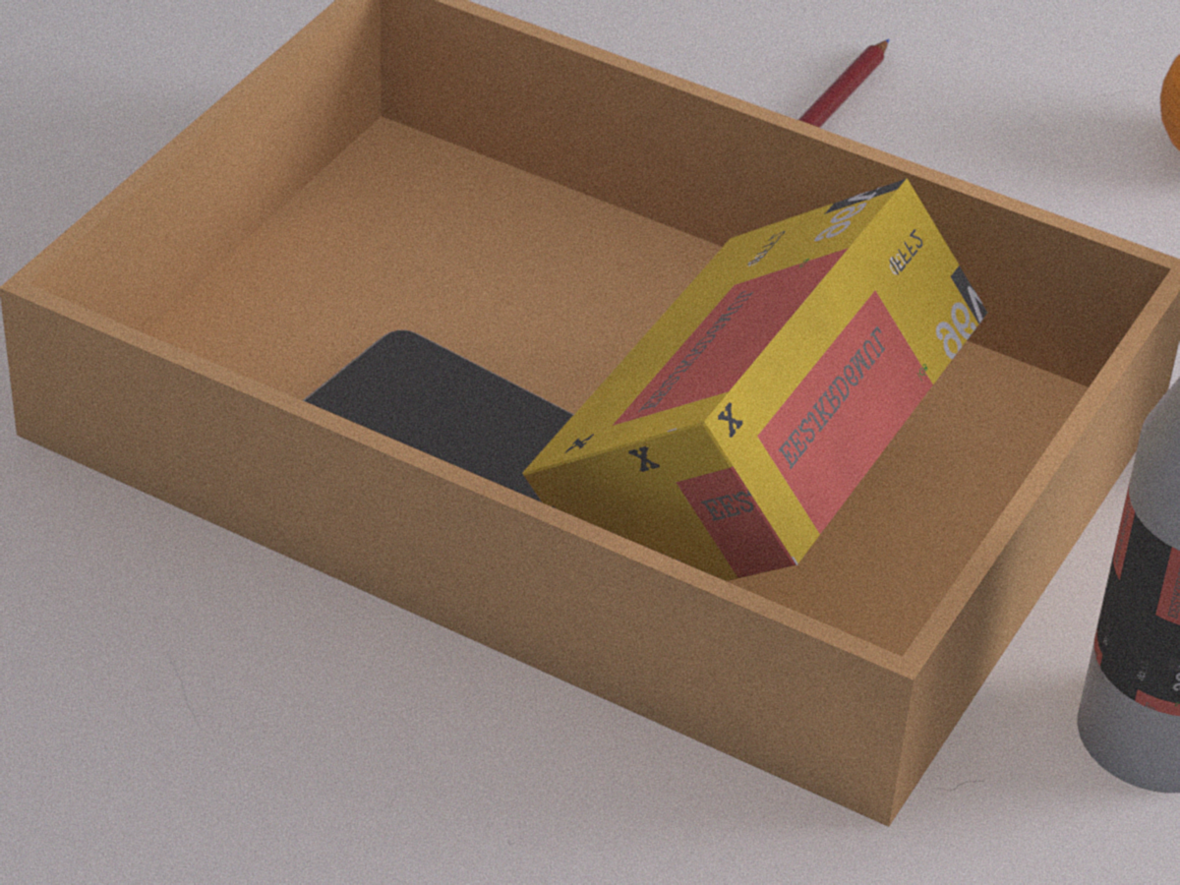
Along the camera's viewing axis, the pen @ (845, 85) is one thousand three hundred fifty-four millimetres out.
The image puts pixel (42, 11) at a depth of one thousand three hundred eighty-seven millimetres.
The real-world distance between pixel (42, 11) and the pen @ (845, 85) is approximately three hundred seventy-four millimetres.
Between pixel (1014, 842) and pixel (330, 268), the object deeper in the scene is pixel (330, 268).
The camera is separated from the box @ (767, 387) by one thousand fifty-two millimetres.
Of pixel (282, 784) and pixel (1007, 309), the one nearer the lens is pixel (282, 784).
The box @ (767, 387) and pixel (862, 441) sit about fifty-one millimetres from each other.
